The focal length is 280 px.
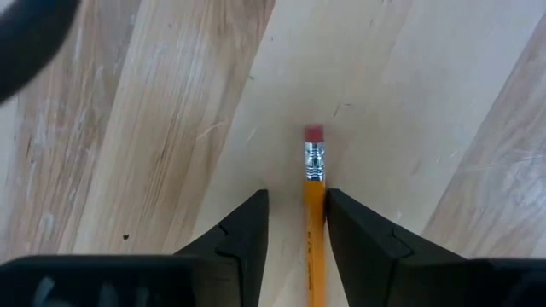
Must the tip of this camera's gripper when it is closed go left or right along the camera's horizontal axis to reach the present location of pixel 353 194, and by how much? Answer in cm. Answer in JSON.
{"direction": "right", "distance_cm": 2.0}

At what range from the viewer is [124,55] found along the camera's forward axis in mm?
93

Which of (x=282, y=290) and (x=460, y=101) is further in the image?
(x=282, y=290)

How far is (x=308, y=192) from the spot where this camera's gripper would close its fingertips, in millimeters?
10

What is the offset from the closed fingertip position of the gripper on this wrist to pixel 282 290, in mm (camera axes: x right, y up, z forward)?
(-7, -39, 9)

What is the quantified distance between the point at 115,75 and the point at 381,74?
0.092 meters

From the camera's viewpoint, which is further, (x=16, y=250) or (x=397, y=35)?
(x=16, y=250)

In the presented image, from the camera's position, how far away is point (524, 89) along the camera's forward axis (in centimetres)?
9.6

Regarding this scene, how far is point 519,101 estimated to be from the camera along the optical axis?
98 mm

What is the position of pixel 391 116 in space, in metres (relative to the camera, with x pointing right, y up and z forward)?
(0.042, 0.014, 0.099)

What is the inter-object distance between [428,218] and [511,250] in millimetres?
40

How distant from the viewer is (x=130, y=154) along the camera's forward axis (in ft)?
0.336

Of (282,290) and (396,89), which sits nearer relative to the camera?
(396,89)

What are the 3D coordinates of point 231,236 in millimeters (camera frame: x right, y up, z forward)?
(-11, -20, 68)

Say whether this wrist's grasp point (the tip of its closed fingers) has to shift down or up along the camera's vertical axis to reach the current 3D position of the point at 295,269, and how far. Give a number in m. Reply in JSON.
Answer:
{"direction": "down", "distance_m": 0.028}

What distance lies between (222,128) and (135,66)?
3.6 cm

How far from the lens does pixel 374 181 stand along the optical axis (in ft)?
0.346

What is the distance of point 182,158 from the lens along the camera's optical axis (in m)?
0.103

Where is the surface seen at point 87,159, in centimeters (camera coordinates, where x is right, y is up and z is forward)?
(-7.0, -0.1, 10.3)

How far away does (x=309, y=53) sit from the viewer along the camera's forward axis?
93 mm

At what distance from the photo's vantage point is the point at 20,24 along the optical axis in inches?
3.50

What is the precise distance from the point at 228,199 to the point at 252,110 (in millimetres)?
36

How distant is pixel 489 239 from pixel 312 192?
78 millimetres

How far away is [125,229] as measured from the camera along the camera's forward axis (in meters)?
0.111
